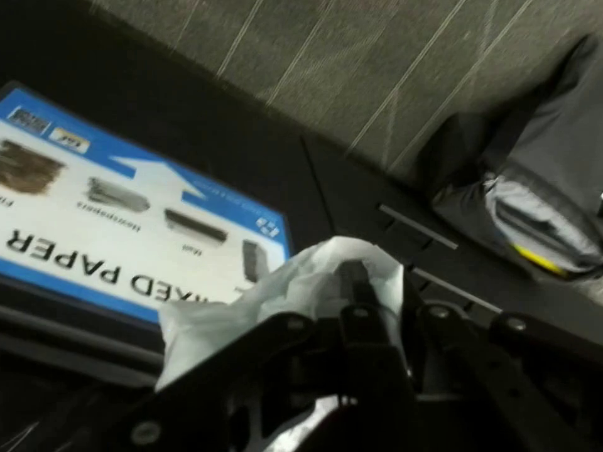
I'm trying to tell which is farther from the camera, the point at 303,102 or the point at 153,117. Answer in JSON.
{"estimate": "point at 303,102"}
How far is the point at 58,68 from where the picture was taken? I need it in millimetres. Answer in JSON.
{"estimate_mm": 482}
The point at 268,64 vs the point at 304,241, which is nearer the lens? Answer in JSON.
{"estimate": "point at 304,241"}
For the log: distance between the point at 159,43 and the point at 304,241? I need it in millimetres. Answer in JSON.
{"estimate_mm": 508}
